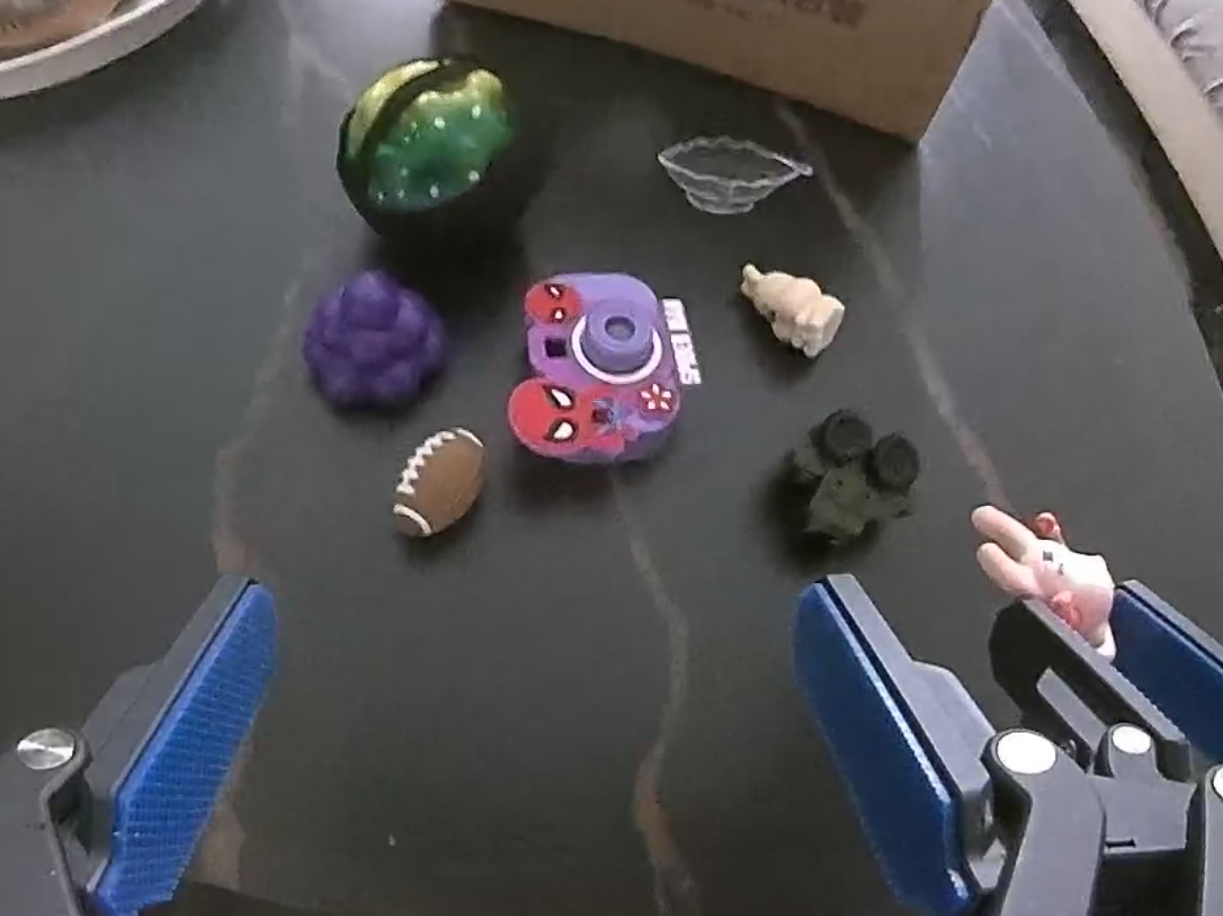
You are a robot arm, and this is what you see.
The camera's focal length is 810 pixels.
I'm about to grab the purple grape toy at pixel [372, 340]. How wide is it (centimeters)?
about 3.9 cm
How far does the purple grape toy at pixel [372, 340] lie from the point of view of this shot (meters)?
about 0.216 m
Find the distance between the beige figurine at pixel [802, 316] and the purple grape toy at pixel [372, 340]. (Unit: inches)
about 5.1 in
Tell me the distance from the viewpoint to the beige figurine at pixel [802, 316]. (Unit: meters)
about 0.240 m
